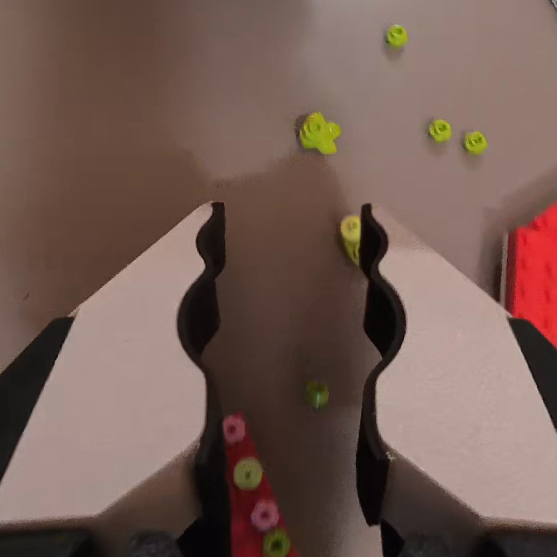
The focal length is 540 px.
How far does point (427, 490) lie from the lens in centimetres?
6.8

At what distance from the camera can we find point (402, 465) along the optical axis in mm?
70

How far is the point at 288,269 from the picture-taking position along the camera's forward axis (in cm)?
17.4

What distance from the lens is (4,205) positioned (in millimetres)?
177

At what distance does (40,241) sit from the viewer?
0.573ft

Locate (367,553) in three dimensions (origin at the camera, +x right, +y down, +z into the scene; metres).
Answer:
(0.026, 0.079, 0.157)

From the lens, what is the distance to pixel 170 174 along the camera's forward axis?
0.180 m

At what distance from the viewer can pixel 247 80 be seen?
189 millimetres

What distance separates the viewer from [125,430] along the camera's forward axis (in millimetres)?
76

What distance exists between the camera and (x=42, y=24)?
0.191m
